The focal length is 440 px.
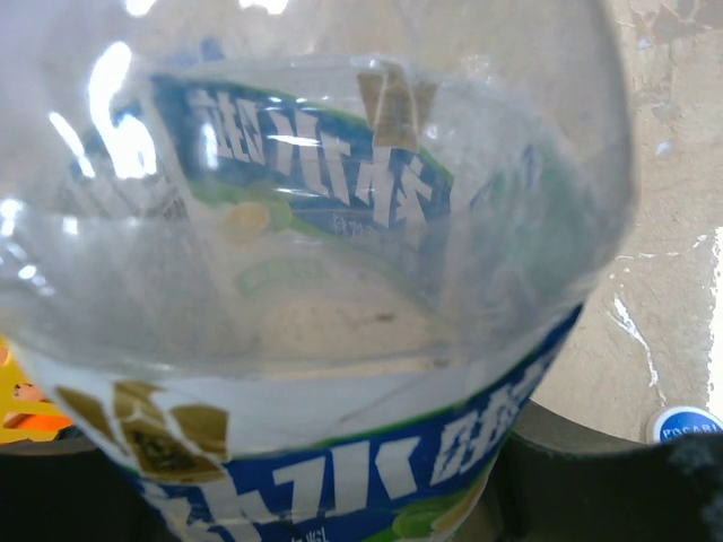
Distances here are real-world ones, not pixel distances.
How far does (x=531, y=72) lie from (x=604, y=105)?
49 mm

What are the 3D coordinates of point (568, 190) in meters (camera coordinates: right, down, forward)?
(0.114, -0.048, 0.251)

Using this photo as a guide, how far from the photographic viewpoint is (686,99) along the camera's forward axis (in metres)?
0.249

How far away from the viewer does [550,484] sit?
0.060 m

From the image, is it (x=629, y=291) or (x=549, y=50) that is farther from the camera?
(x=549, y=50)

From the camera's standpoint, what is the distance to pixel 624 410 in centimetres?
21.3

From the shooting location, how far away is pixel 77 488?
0.062m

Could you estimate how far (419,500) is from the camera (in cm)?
6.3

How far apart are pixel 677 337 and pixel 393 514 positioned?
0.693ft

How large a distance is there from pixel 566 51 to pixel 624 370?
7.91 inches

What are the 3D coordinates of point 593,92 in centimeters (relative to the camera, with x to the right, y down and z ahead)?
(13.8, -11.2, 26.7)

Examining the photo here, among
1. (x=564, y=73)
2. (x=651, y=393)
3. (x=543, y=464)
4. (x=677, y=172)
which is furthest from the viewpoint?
(x=564, y=73)

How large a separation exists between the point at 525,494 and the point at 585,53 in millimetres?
294

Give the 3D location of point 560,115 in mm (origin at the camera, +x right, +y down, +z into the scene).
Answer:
(118, -97, 268)

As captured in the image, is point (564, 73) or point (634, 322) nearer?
point (634, 322)

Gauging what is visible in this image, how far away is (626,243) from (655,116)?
81mm

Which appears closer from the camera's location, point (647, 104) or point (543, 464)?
point (543, 464)

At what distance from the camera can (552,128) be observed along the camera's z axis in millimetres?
265

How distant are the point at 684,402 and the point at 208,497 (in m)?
0.225

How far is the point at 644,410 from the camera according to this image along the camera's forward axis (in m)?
0.209

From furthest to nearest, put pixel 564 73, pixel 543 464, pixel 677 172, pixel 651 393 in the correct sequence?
pixel 564 73, pixel 677 172, pixel 651 393, pixel 543 464

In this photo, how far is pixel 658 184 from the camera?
0.240 metres

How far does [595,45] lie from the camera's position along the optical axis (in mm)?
277
